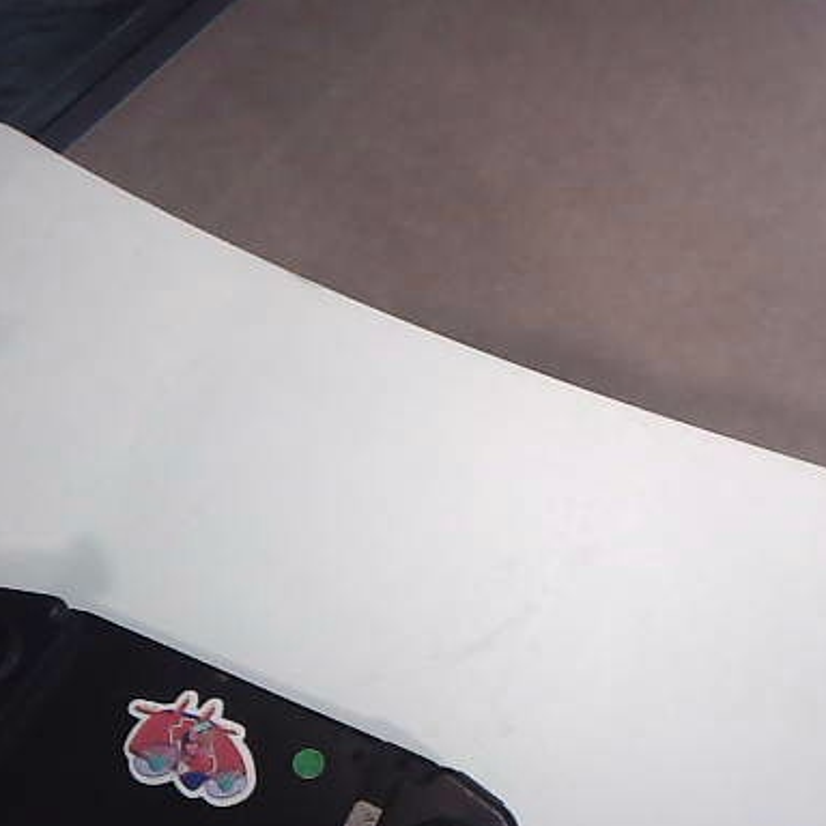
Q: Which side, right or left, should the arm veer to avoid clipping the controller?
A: Right.
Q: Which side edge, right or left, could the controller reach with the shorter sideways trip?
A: Left.
